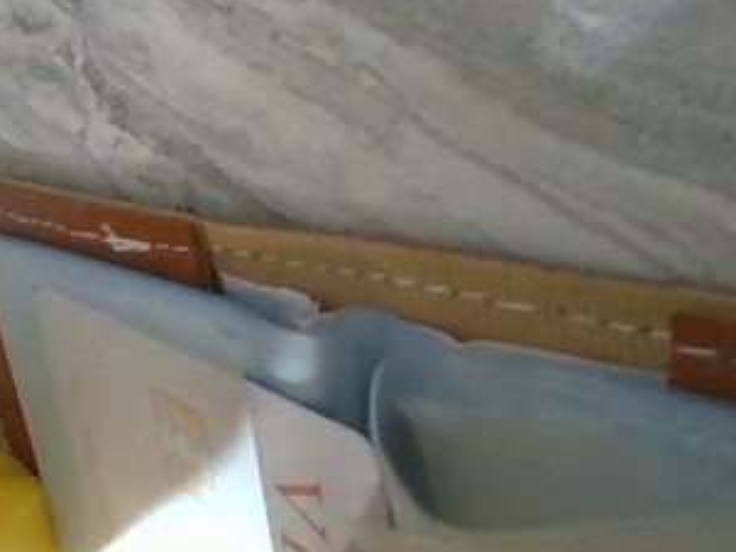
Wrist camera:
Distance of the credit card at (x=174, y=533) from the lens in cm? Format: JSON -> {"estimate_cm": 10.4}
Distance of pixel (x=641, y=289) from the lens in cm? Format: JSON -> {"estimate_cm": 6.4}
Distance of pixel (x=590, y=528) from the lens in cm? Format: JSON -> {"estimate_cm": 6.9}
Distance of pixel (x=196, y=150) from the lens in cm? Format: JSON -> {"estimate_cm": 9.0}
Distance of pixel (x=463, y=431) from the lens in cm? Format: JSON -> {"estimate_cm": 7.3}
Distance of pixel (x=213, y=362) from the lens in cm? Format: JSON -> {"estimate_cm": 8.9}
From the camera, how far is pixel (x=468, y=330) in cm? Format: JSON -> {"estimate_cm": 7.4}
